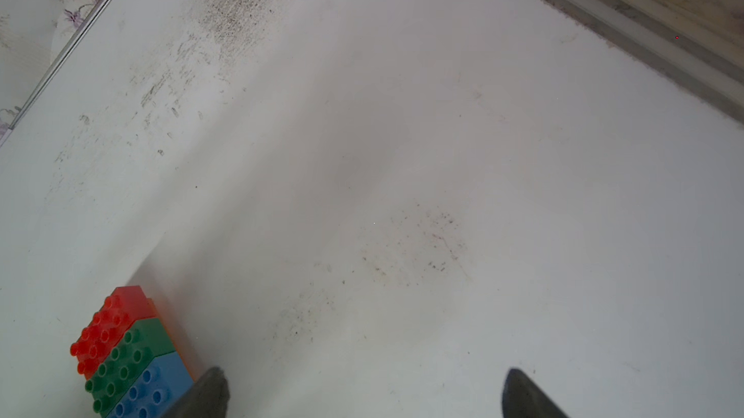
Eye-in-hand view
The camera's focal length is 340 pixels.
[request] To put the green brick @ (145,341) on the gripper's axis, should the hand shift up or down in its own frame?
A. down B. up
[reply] A.
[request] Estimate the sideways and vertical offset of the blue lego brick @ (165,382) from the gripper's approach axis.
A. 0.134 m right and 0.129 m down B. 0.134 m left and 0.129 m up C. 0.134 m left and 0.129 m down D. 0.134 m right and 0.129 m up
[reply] C.
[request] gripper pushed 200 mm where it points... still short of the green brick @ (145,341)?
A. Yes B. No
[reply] B.
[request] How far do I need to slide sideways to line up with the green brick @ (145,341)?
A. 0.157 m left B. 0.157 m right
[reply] A.
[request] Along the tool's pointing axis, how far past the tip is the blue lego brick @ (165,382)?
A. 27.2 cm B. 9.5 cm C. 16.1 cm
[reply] B.
